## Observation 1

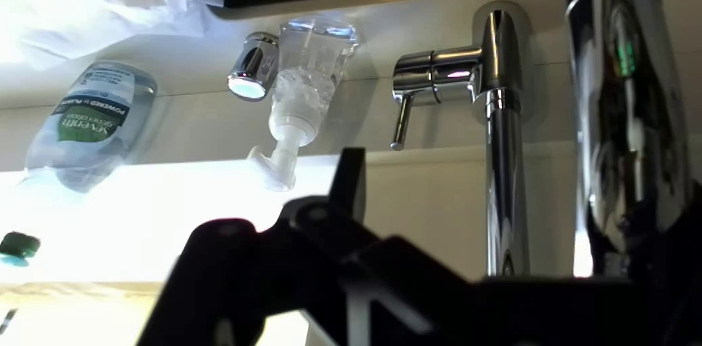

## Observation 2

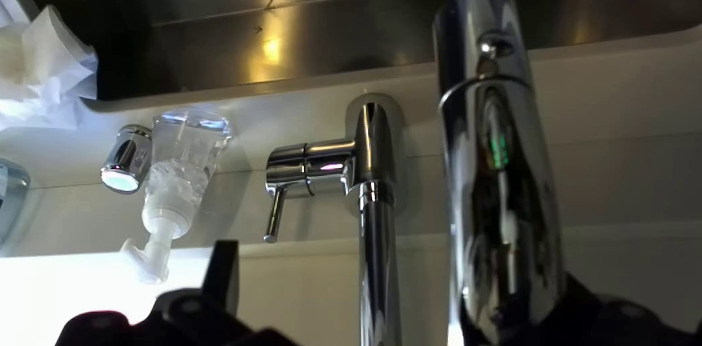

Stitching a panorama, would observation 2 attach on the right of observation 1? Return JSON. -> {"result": "yes"}
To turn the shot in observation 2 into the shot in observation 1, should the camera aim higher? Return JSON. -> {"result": "no"}
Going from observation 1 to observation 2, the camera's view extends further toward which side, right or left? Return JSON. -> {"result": "right"}
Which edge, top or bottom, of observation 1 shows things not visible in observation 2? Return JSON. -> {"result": "bottom"}
